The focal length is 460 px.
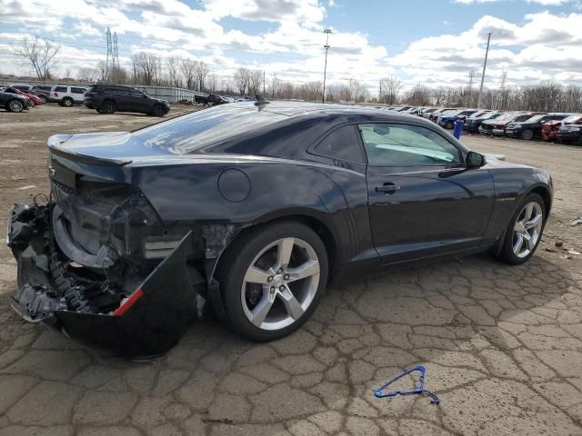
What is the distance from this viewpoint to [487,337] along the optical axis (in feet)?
10.4

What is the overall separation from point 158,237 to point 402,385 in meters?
1.57

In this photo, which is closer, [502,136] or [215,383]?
[215,383]

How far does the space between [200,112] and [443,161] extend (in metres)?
2.11

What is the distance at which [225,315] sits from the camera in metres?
2.68

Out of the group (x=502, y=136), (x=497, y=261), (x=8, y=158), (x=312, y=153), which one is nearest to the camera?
(x=312, y=153)

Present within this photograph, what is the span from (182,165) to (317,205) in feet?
2.86

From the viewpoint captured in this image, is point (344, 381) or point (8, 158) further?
point (8, 158)

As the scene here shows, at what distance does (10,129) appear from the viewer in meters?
15.6

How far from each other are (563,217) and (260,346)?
5.84 metres

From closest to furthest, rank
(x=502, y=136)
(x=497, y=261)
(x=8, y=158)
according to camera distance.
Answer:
(x=497, y=261) → (x=8, y=158) → (x=502, y=136)

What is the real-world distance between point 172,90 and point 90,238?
2490 inches

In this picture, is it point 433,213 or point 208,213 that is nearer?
point 208,213

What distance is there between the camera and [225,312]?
8.75 ft

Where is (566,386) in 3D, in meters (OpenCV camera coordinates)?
(1.59, 0.98, 2.66)

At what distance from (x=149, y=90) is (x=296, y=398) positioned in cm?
6260

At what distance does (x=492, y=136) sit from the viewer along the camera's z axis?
27609 millimetres

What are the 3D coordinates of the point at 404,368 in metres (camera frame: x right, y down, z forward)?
(0.67, 0.90, 2.74)

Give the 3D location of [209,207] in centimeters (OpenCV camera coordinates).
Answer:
(-44, -6, 246)

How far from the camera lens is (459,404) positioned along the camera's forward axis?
2445mm

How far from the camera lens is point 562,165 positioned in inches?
546

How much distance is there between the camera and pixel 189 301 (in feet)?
7.88

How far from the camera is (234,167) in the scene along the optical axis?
2604mm
